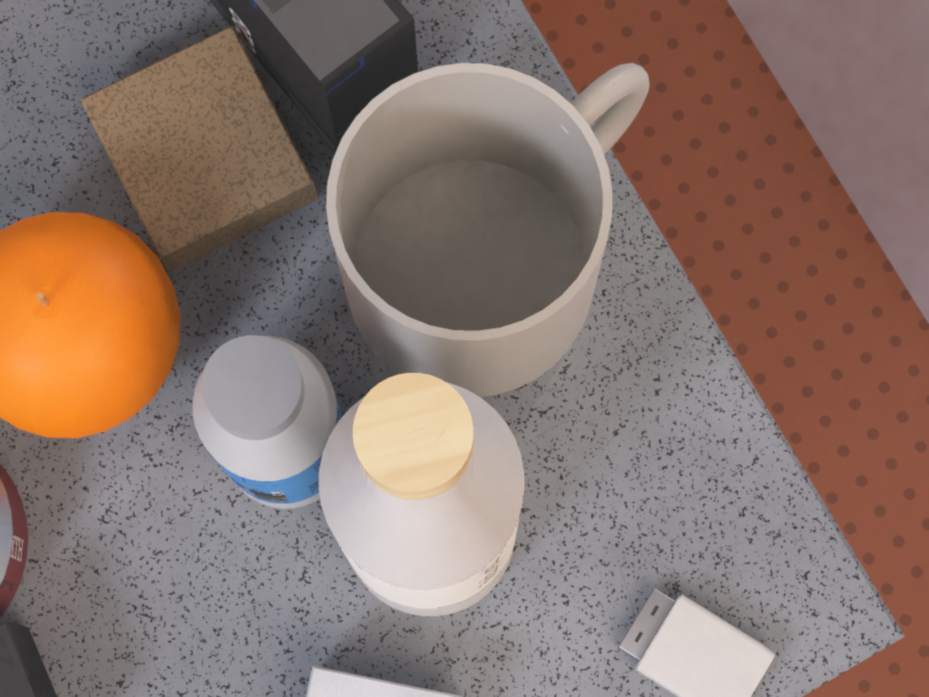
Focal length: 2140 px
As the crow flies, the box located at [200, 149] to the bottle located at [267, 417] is 6.1 inches.
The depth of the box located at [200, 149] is 29.9 inches.
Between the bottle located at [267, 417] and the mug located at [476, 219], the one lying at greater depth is the mug.
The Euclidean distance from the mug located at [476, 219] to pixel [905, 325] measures 30.0 inches.
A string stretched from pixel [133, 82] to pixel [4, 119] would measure 2.3 inches.
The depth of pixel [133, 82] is 30.1 inches.
